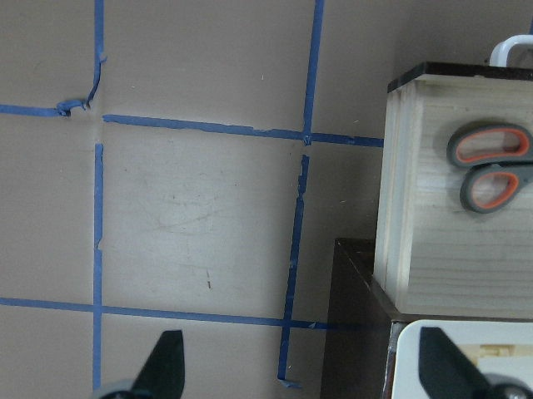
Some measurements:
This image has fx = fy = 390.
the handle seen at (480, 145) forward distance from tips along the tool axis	19.0 cm.
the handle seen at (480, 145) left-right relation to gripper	Right.
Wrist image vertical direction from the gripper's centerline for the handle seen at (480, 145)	Up.
